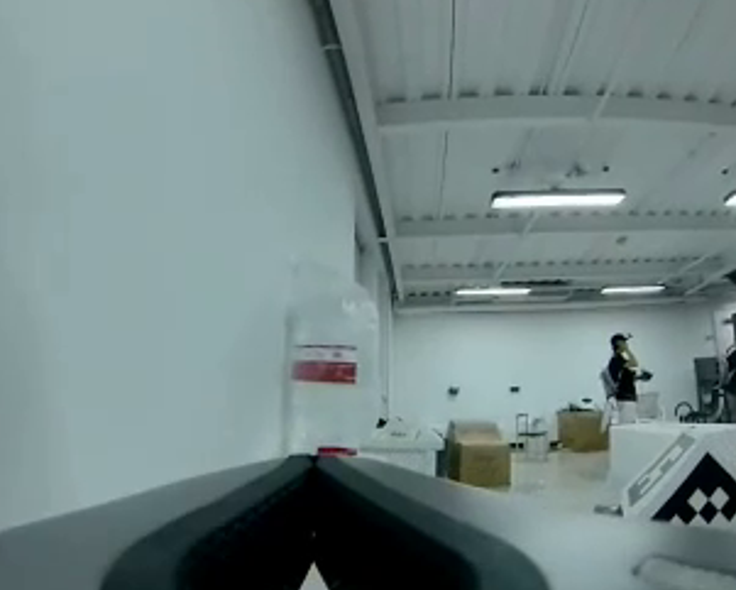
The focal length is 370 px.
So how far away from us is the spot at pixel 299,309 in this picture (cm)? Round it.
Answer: 105 cm
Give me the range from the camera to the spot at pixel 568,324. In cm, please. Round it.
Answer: 504 cm
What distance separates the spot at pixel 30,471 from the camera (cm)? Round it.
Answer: 26 cm
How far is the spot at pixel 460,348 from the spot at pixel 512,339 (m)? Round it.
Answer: 0.73 m
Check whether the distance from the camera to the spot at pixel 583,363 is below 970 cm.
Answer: yep
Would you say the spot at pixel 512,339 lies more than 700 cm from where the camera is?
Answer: nope
